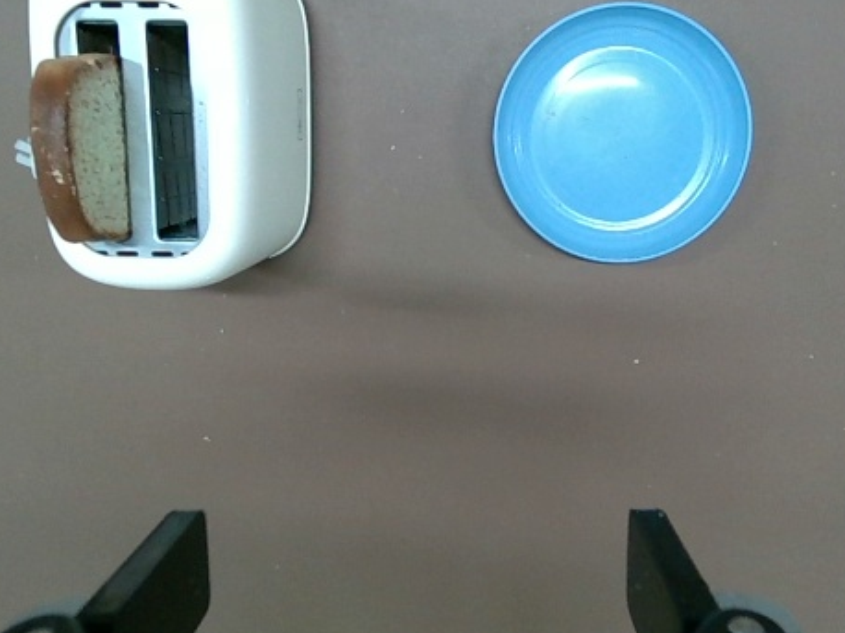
1. How much do I need to move up or down, in my own frame, to center the gripper on the toaster at x=203, y=24, in centimetres? Just the number. Count down as positive.
-17.3
2. Say the move that gets the fingers lined up with the bread at x=76, y=98. (in centimetres) Just the number. Positive means right and down.
(-19.4, -12.6)
3. After going 19cm forward, am I still short of the blue plate at x=620, y=135?
Yep
4. how much do we translate the arm in the plane normal to the approach direction to target the blue plate at x=620, y=135
(in centimetres) Just the number. Use signs: + is right and down.
(13.2, -12.1)
5. Moving forward 56cm along where it's aimed, does the hand stay short of the toaster at x=203, y=24?
Nope
6. Distance from the jaw tips to the bread at x=76, y=98 along the approach axis, in centimetres? Just the number.
22.0
